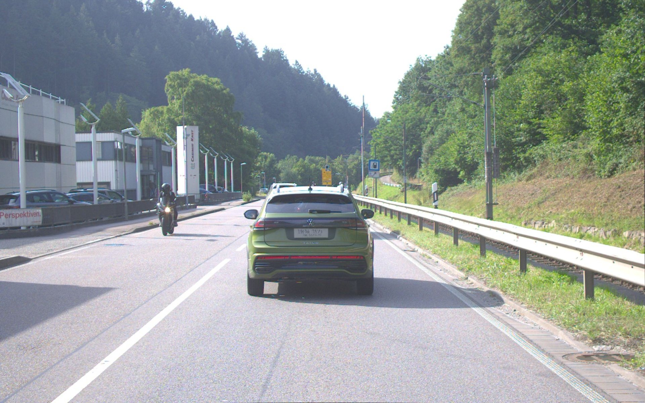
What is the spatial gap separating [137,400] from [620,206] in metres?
36.8

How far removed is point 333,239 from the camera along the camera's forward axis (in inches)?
576

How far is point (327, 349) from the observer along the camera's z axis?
35.3 feet

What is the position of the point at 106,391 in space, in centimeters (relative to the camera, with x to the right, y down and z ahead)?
(-160, 144, 862)

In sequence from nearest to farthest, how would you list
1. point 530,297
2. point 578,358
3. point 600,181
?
point 578,358
point 530,297
point 600,181

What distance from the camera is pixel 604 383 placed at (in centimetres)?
897

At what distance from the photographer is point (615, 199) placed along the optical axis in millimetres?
44542

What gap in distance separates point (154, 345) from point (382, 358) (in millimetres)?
2299

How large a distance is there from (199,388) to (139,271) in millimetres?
11705

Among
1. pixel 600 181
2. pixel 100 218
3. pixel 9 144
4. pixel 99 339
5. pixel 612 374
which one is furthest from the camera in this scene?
pixel 9 144

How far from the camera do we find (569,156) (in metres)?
63.1

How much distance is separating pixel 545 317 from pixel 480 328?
0.83 meters

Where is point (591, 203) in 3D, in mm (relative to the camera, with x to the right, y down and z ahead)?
(11198, 223, 47590)

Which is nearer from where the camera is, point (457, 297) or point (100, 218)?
point (457, 297)

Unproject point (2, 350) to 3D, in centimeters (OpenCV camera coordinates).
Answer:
(-295, 141, 1070)

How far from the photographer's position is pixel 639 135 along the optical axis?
49.8 meters

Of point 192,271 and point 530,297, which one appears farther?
point 192,271

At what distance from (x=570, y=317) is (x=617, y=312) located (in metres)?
0.56

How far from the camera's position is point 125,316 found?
13.4m

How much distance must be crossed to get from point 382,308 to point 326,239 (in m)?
1.12

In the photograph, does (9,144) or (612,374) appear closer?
(612,374)

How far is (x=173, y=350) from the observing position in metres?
10.7

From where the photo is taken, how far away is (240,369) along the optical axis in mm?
9604
